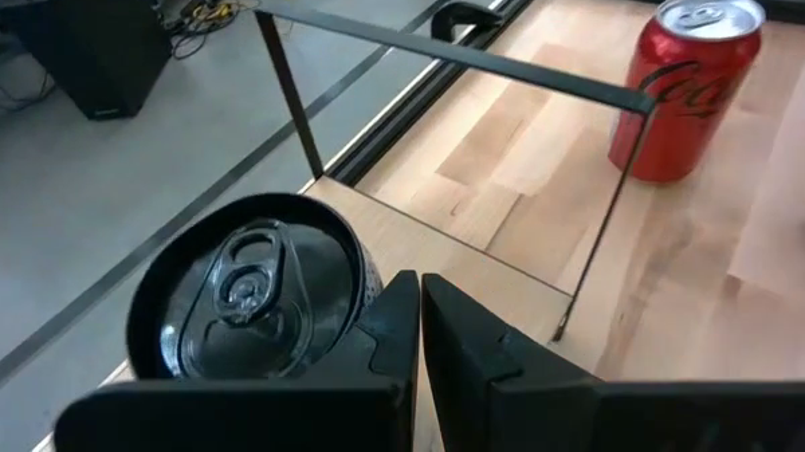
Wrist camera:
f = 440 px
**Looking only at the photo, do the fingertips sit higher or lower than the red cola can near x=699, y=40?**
lower

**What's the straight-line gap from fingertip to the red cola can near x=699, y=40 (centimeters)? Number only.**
25.5

